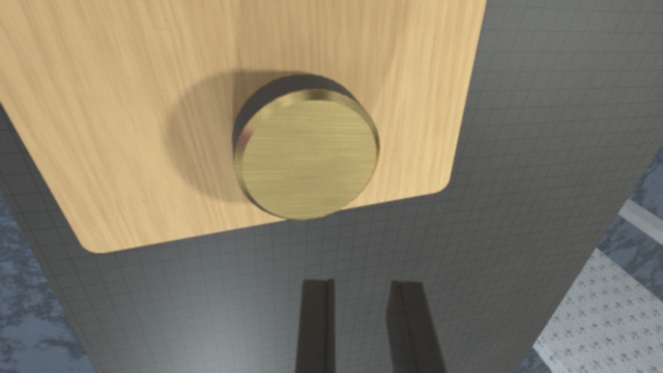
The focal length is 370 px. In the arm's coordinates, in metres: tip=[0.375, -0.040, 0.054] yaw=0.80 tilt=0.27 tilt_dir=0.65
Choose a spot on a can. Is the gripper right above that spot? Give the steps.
Can: pixel (304, 147)
Where the gripper would land: (288, 119)
Offset right in the picture ≈ 0.008 m
Offset up in the picture ≈ -0.018 m
Picture right, in the arm's axes = (cos(yaw), sin(yaw)) = (cos(0.80), sin(0.80)) = (0.697, 0.717)
Picture up, in the arm's axes = (-sin(yaw), cos(yaw)) = (-0.717, 0.697)
Move = offset right × picture right + offset up × picture up = 0.008 × (0.697, 0.717) + (-0.018) × (-0.717, 0.697) = (0.018, -0.007) m
Target = tip + move = (0.375, -0.040) + (0.018, -0.007) = (0.393, -0.047) m
Distance to move = √(0.018² + (-0.007)²) = 0.019 m
Lined up (within 0.02 m)? 0.019 < 0.02, so yes
